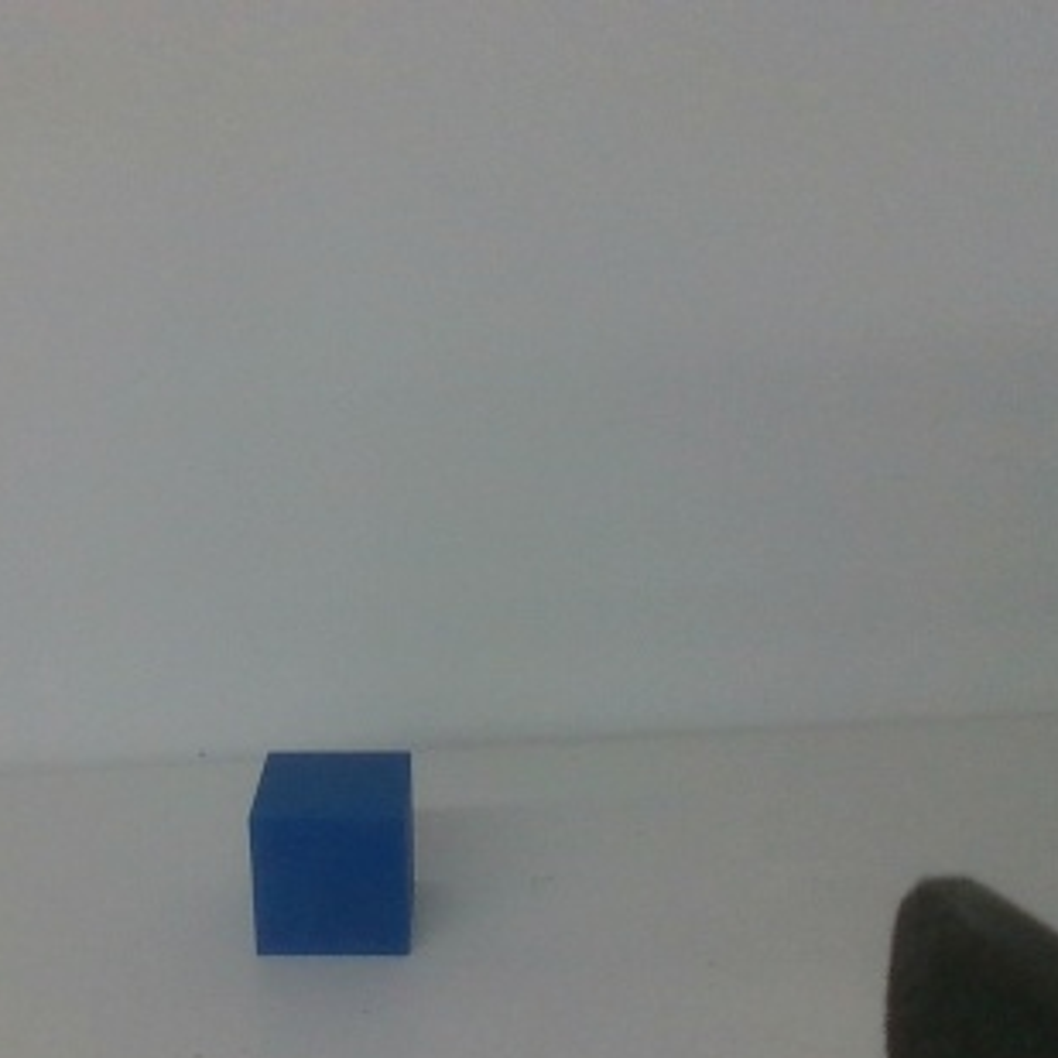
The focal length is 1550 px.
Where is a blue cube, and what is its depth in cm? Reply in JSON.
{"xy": [330, 809], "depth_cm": 50.3}
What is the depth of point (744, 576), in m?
0.652
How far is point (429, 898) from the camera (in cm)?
55.5
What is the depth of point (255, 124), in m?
0.584
